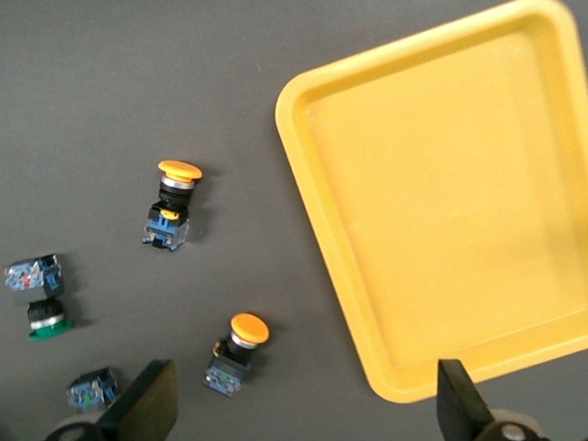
How far is the point at 151,98 from the yellow buttons near 171,206? (in cm) Just the number.

10.3

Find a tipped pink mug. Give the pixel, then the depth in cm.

no tipped pink mug visible

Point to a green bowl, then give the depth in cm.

not visible

Find a yellow tray. Give the pixel, then the depth in cm.

452,192, 41.8 centimetres

